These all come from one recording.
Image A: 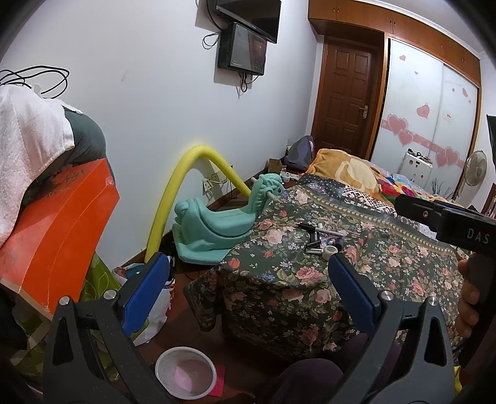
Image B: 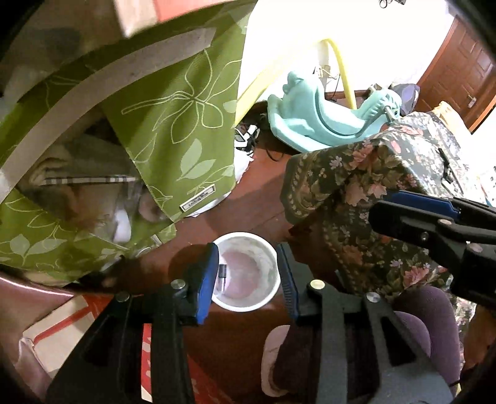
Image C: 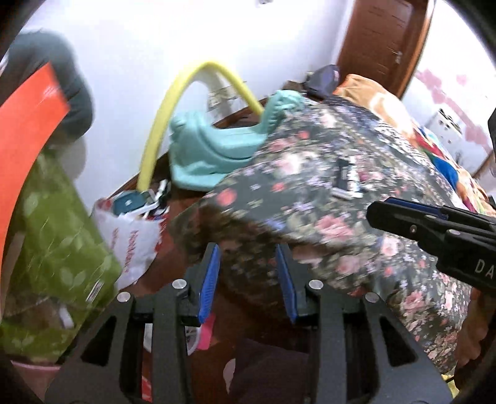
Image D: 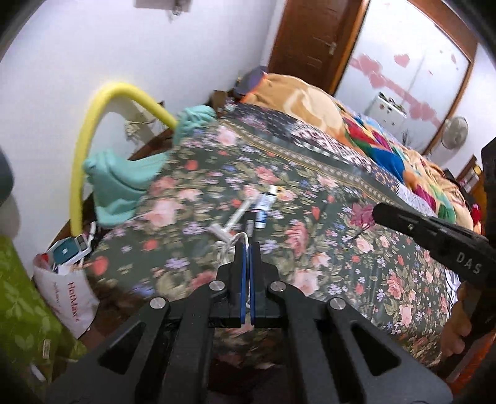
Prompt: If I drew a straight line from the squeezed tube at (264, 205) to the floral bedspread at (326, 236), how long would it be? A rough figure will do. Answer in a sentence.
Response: The direct distance between the squeezed tube at (264, 205) and the floral bedspread at (326, 236) works out to 5 inches.

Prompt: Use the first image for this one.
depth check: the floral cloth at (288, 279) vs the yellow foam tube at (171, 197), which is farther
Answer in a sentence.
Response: Of the floral cloth at (288, 279) and the yellow foam tube at (171, 197), the one with the larger depth is the yellow foam tube.

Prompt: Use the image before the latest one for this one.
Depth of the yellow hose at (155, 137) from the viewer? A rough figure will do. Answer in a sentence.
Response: Judging by eye, the yellow hose at (155, 137) is 28 inches from the camera.

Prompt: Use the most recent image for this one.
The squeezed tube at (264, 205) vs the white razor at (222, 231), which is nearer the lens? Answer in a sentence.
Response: Between the squeezed tube at (264, 205) and the white razor at (222, 231), the one closer to the camera is the white razor.

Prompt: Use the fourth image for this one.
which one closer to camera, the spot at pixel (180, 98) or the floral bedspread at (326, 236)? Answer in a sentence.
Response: Of the spot at pixel (180, 98) and the floral bedspread at (326, 236), nearest the camera position is the floral bedspread at (326, 236).

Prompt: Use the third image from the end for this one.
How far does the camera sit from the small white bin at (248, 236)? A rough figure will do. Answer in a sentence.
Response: The small white bin at (248, 236) lies at roughly 18 inches from the camera.

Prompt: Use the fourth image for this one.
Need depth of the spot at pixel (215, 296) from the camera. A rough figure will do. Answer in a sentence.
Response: The spot at pixel (215, 296) appears at a camera distance of 3 inches.

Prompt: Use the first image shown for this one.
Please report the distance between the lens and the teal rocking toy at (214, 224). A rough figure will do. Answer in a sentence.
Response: The teal rocking toy at (214, 224) is at a depth of 35 inches.

